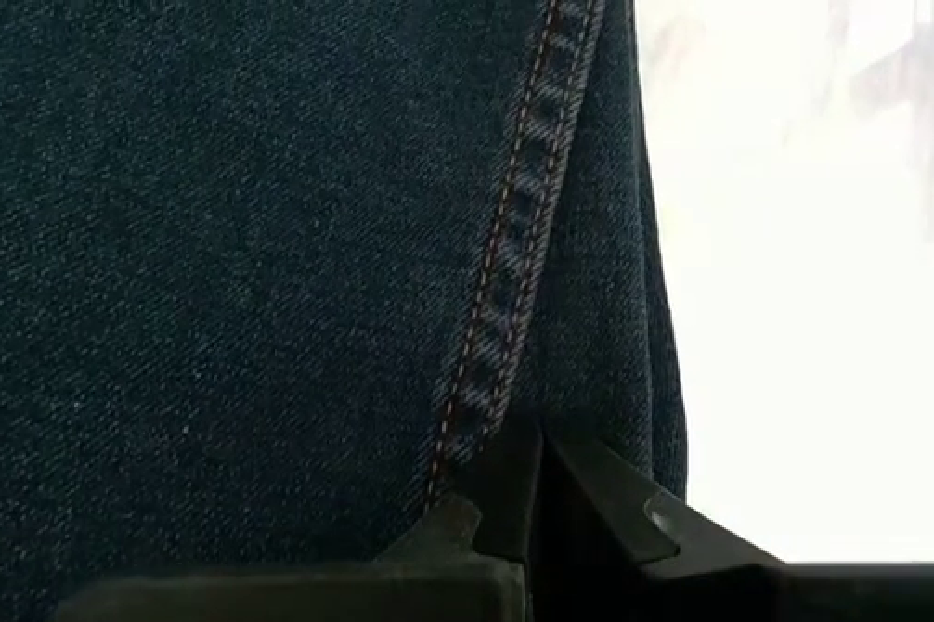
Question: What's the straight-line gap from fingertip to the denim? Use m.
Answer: 0.057

